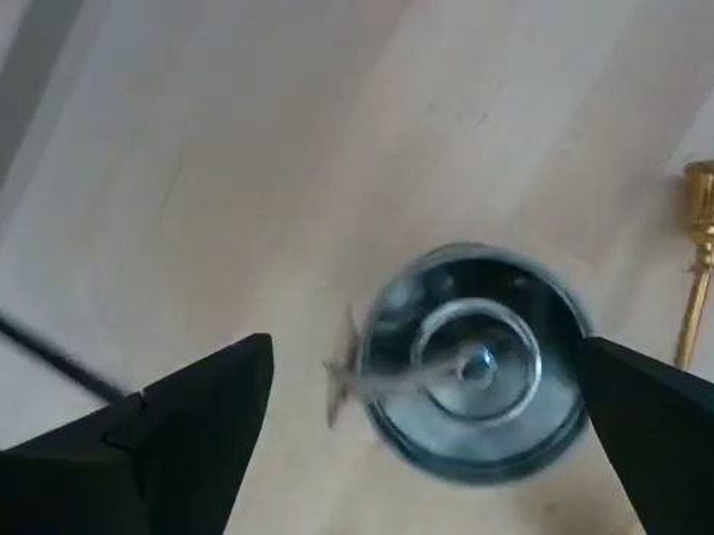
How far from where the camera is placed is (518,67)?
0.224 metres

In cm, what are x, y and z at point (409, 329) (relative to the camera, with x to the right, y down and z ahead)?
(2.6, 3.0, 23.1)

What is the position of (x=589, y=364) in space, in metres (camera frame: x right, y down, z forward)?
(0.050, 0.021, 0.100)

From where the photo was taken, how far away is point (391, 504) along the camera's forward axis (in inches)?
9.66

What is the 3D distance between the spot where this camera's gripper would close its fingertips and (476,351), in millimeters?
123

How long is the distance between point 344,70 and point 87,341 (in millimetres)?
200

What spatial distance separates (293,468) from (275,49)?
215 mm

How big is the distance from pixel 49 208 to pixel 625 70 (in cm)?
30.1

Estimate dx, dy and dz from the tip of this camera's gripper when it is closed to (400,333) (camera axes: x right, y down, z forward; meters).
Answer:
(0.006, 0.012, 0.124)

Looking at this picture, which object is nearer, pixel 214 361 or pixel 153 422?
pixel 153 422

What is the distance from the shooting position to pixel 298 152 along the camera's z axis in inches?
9.57

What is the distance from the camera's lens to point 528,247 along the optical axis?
227mm

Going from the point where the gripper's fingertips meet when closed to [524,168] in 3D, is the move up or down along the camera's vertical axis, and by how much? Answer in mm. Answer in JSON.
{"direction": "up", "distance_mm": 67}

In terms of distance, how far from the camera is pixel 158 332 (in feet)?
0.858

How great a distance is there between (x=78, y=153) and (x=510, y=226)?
0.750ft

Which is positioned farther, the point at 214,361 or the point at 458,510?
the point at 458,510

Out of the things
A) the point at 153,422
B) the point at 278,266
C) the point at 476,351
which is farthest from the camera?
the point at 278,266

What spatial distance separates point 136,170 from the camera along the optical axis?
25.8cm

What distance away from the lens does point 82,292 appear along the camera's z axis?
267 millimetres

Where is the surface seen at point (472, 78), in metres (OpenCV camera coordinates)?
(0.055, -0.090, 0.227)

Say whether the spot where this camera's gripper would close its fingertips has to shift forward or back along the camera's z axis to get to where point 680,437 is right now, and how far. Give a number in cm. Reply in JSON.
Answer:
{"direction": "back", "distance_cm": 3.7}

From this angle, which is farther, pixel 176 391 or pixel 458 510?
pixel 458 510

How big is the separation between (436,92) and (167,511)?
211 mm

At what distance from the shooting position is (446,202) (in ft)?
0.762

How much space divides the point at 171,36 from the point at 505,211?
0.626 ft

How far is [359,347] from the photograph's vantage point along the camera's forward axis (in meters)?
0.242

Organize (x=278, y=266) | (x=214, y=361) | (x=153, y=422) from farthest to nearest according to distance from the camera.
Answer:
(x=278, y=266), (x=214, y=361), (x=153, y=422)
